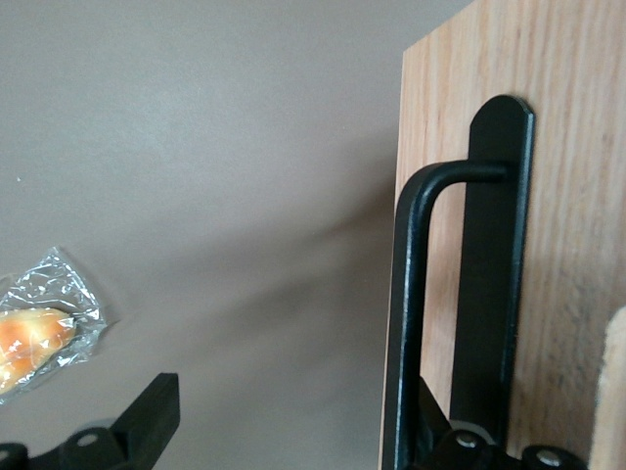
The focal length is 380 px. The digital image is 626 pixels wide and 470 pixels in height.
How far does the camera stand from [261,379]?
0.377 m

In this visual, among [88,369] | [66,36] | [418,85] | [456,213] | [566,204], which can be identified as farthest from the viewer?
[88,369]

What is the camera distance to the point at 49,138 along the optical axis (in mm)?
300

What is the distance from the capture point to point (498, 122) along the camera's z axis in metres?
0.131

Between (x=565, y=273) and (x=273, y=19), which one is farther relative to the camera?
(x=273, y=19)

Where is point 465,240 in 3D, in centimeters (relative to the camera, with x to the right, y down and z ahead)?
(5.8, 0.0, 14.8)

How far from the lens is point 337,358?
1.286 feet

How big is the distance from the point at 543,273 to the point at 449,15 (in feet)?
1.088

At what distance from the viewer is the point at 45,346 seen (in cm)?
30.1

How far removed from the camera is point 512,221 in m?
0.125

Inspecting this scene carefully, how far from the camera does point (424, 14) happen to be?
0.351 m

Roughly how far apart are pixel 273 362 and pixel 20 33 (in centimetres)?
34.2

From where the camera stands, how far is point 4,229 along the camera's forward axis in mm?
304

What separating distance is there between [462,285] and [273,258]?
0.231 meters

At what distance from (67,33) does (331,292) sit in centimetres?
30.7

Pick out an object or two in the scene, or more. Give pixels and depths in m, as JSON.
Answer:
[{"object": "handle bar", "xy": [406, 293], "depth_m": 0.119}]

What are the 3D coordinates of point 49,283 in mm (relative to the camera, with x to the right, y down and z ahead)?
(-221, 36, 313)

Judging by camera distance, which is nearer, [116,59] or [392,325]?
[392,325]
